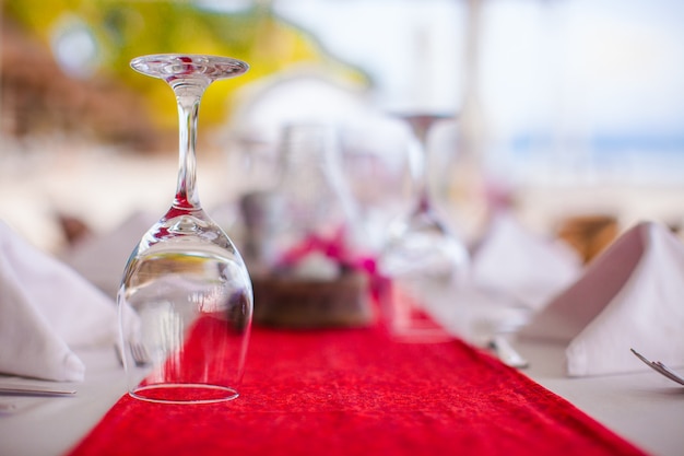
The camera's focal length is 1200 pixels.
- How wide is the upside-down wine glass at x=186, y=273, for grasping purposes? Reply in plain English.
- It's about 7.2 centimetres across.
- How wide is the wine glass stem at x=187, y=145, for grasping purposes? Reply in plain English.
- It's about 0.9 centimetres across.
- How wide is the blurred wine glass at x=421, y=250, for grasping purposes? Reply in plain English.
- It's about 7.0 centimetres across.
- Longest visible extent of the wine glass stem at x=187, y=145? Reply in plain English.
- That's around 6.9 centimetres.
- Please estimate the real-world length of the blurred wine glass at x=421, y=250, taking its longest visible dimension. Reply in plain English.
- close to 19.2 centimetres
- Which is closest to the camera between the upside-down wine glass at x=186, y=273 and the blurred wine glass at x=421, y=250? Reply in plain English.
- The upside-down wine glass is nearer the lens.
